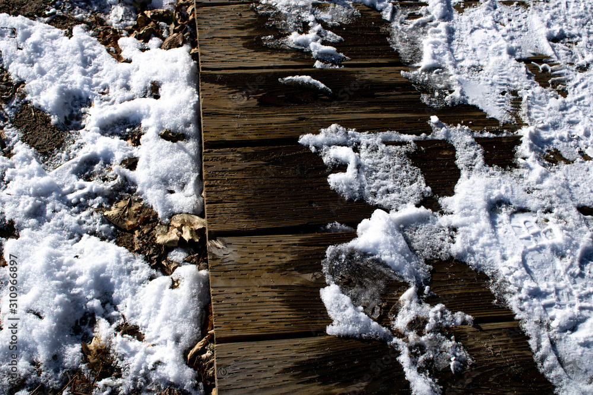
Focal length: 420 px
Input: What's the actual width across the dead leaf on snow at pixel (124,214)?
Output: 0.062m
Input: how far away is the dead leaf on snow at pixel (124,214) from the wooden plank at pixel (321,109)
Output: 0.365m
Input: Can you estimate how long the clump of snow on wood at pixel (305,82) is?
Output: 0.090m
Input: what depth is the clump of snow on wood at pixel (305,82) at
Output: 0.716m
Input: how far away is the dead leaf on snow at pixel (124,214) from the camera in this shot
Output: 0.693m
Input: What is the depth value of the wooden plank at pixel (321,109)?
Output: 0.692m
